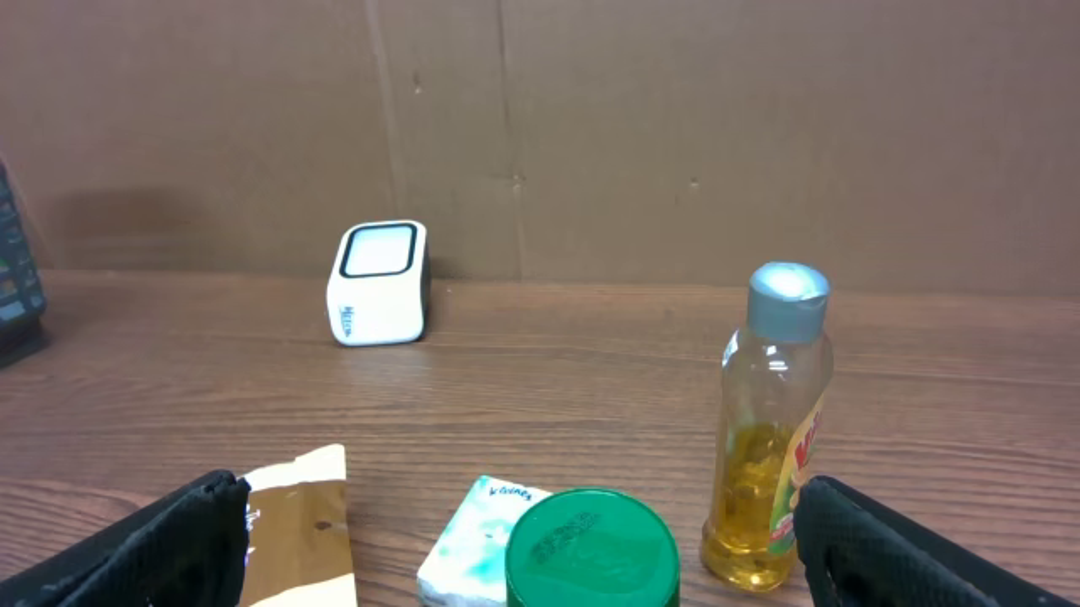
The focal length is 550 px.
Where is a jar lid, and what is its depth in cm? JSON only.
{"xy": [591, 548], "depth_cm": 20.8}
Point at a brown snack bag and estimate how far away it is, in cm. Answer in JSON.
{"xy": [297, 574], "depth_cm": 22.5}
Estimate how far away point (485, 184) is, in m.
0.619
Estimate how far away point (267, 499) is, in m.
0.264
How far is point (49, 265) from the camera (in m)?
0.819
